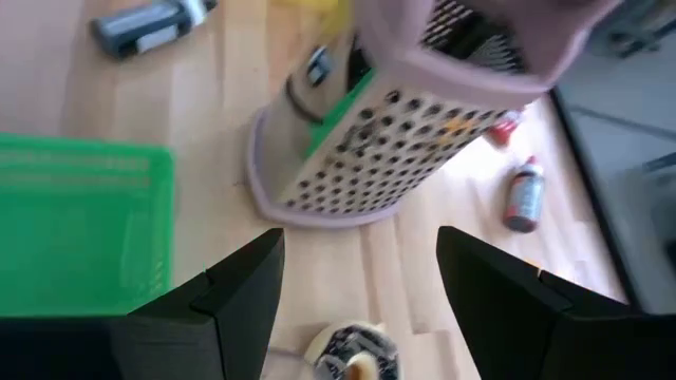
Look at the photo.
1. If the small dark bottle at 526,191 tows the grater behind it, which way is the pair heading in the image, right or left?
right
2. To close the sideways distance to the small dark bottle at 526,191, should the arm shift left or right as seen by the wrist camera?
right
3. If this image were a map with north pointing up, which of the small dark bottle at 526,191 or the grater would lie further north?
the grater
4. Scanning the photo bottom row first and moving up, which gets encountered earlier, the small dark bottle at 526,191 or the grater?
the small dark bottle
